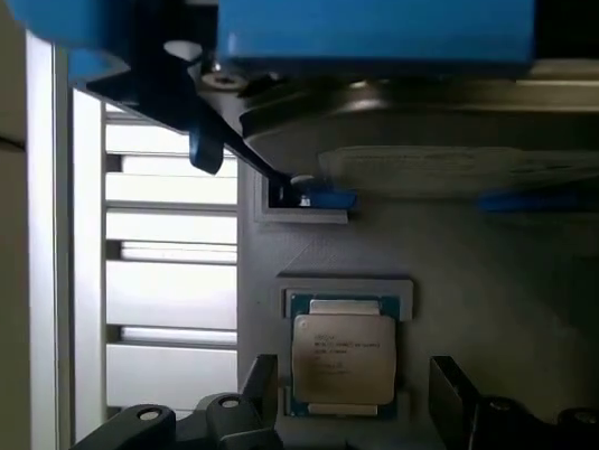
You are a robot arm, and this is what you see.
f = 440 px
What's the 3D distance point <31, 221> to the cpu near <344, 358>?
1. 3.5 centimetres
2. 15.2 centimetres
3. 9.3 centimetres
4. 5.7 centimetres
2
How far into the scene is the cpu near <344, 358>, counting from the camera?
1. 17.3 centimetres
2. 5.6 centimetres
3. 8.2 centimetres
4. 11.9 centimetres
1
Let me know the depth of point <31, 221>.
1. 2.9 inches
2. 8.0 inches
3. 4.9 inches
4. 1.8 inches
2
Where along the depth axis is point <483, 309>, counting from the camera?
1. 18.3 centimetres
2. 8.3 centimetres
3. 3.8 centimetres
1
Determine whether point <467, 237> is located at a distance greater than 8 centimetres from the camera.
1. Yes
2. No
1
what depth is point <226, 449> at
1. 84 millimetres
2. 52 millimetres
1
